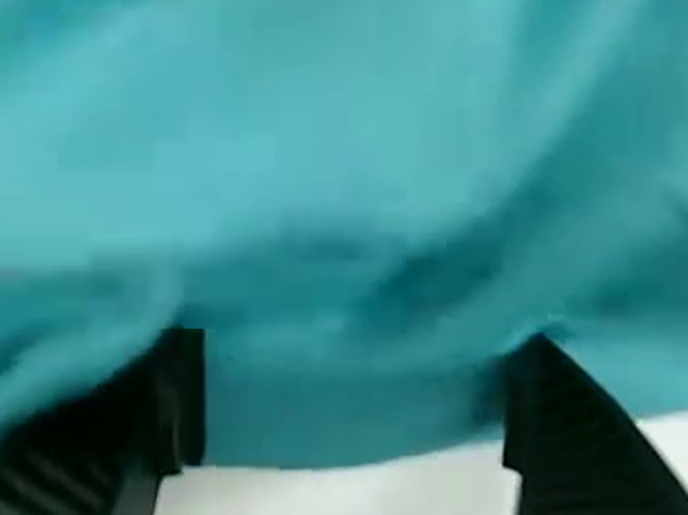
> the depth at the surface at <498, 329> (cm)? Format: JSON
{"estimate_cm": 12.8}
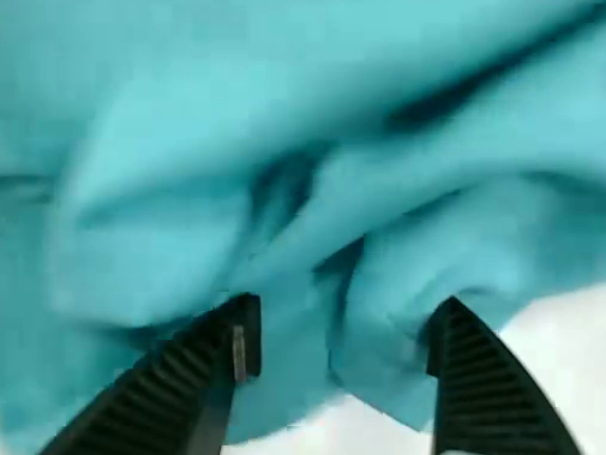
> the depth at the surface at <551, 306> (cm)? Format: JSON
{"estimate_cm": 13.8}
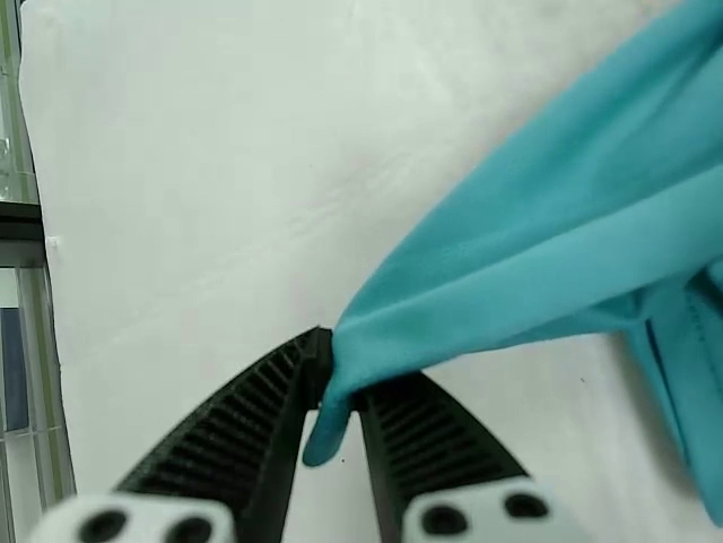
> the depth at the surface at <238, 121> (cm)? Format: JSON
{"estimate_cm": 27.5}
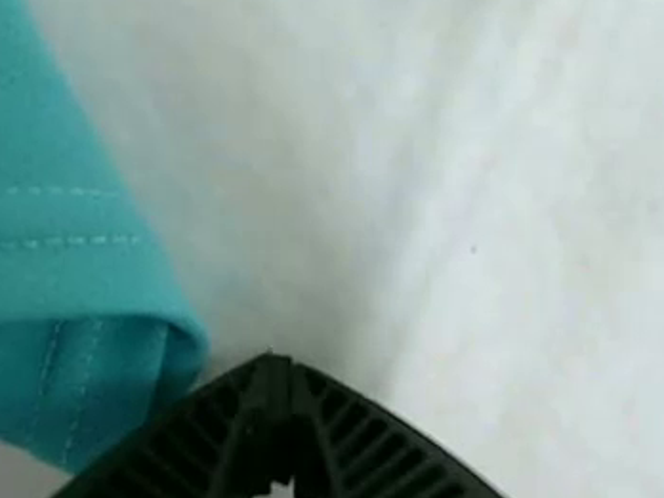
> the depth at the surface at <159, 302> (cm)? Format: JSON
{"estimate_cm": 12.1}
